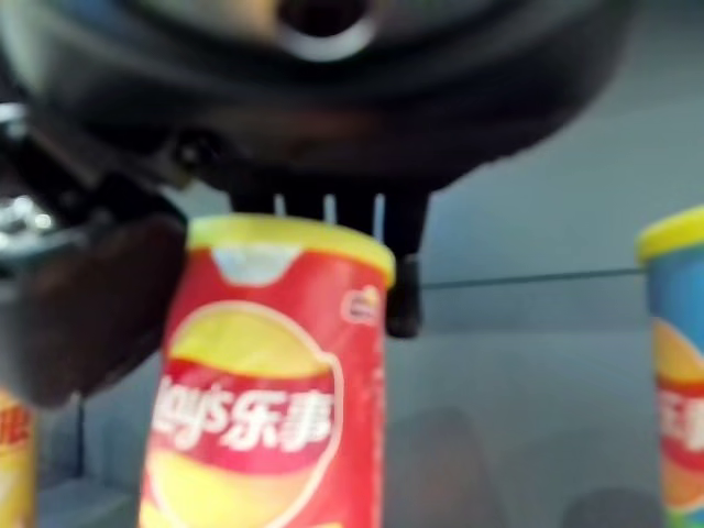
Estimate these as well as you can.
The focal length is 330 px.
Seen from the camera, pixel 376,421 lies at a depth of 9.8 cm.
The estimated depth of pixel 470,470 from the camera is 24.9 cm.
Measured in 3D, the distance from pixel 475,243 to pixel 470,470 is 17.6 cm.
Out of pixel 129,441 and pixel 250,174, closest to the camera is pixel 250,174.
